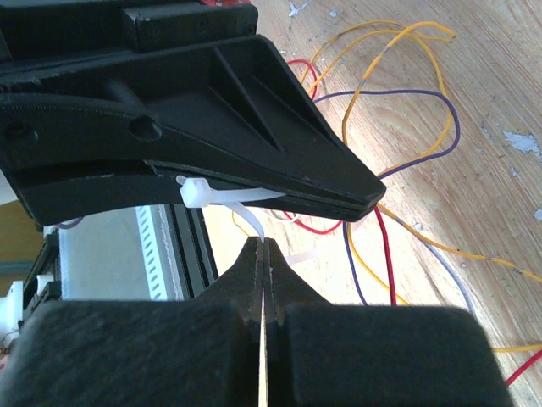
Query: Estimate how far from the lens the surface at 96,26 is. I need it in centimetres. Answer in JSON.
Result: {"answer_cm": 10.7}
Query: What depth would a depth sensor at the camera report for the surface at 322,232, in centimetres? Answer in JSON.
Result: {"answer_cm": 23.4}
Query: What is the direct line distance between the surface at 378,135 and the surface at 302,120, in centimetres? Answer in JSON.
Result: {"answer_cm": 9.9}
Query: Could you estimate how far the surface at 302,120 is from the camera, in centimetres? Answer in JSON.
Result: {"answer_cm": 12.7}
Query: Could you work out the distance between the surface at 499,36 and the surface at 229,217, in centimetres? Answer in JSON.
Result: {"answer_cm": 23.2}
Query: What's the camera depth reading for the surface at 229,217, in centimetres? Answer in JSON.
Result: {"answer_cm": 31.0}
Query: Find the real distance, not the image one, between the surface at 322,232 and the surface at 96,26. I need it in centimetres. Answer in JSON.
Result: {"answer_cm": 17.5}
Query: What's farther from the viewpoint: the surface at 499,36 or the surface at 220,195? Answer in JSON.
Result: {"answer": "surface at 499,36"}
